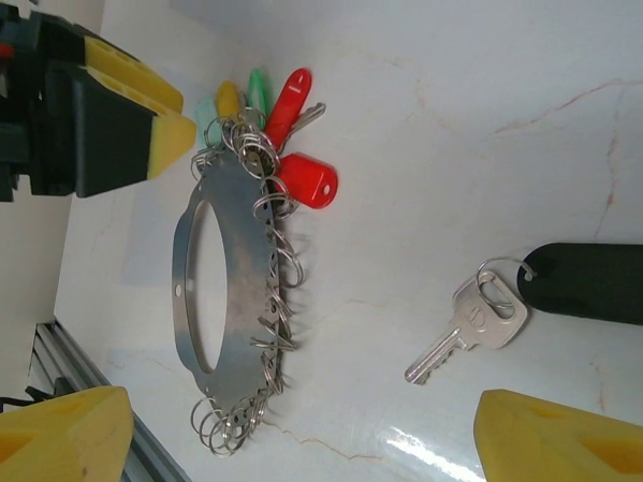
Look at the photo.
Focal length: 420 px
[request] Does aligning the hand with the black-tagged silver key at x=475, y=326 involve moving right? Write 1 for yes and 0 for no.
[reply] 1
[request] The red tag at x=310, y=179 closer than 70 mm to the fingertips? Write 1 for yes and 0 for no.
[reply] 0
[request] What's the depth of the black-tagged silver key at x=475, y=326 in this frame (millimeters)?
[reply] about 145 mm
